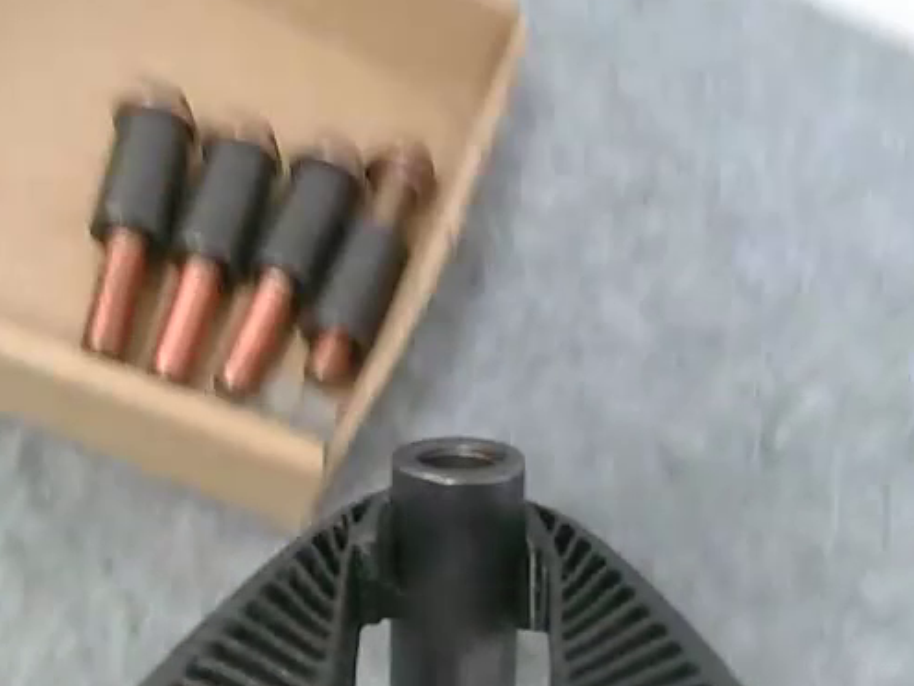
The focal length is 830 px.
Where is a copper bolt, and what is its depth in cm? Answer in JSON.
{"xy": [257, 345], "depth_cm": 20.2}
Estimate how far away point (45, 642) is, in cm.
17.0
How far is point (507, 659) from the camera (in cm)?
12.0
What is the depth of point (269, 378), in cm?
21.0
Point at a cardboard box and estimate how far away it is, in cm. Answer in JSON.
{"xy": [371, 39], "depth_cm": 26.7}
